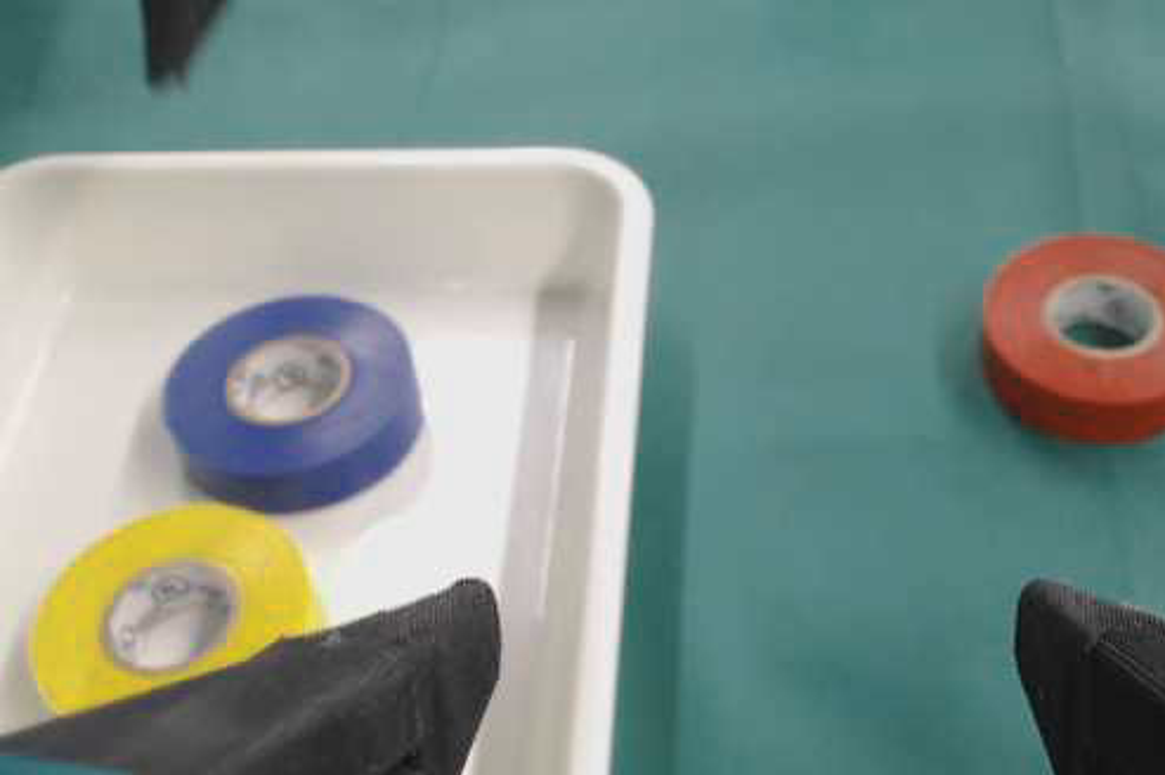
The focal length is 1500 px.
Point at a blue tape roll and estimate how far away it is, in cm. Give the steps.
Location: (291, 402)
Opposite edges: (170, 432), (415, 376)
Span in the image = √((415 − 170)² + (432 − 376)²) = 251 px
Physical span ≈ 7.3 cm
Depth = focal length × physical span / span in the image = 1500 × 7.3 / 251 = 43.6 cm
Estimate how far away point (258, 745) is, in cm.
11.0
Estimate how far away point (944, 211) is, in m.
0.533
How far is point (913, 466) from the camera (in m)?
0.462
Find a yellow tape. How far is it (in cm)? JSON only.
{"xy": [206, 580], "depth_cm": 41.9}
